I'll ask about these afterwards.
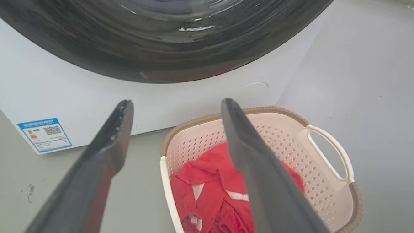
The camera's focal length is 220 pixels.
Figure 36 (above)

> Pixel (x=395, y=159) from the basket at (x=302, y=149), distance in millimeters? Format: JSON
{"answer_mm": 348}
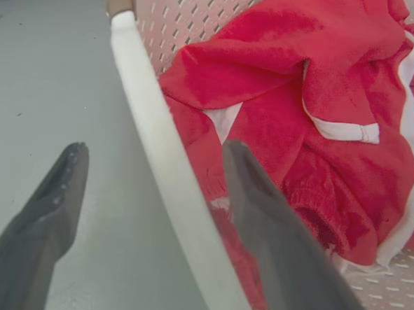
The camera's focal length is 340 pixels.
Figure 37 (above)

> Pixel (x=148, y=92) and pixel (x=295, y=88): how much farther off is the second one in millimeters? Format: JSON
{"answer_mm": 136}
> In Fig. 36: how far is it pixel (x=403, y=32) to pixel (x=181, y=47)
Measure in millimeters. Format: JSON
{"answer_mm": 1292}
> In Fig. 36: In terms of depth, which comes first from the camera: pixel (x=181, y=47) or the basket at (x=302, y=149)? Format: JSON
{"answer": "pixel (x=181, y=47)"}
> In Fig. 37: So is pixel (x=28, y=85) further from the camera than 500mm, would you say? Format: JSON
{"answer": false}
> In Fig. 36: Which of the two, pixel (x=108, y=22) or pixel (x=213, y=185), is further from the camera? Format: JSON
{"answer": "pixel (x=213, y=185)"}
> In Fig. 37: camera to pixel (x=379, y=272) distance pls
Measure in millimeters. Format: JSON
{"answer_mm": 249}
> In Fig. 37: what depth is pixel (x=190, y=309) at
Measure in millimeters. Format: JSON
{"answer_mm": 269}
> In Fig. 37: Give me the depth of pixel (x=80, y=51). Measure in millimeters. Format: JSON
{"answer_mm": 282}
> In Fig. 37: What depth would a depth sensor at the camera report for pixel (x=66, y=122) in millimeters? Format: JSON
{"answer_mm": 270}
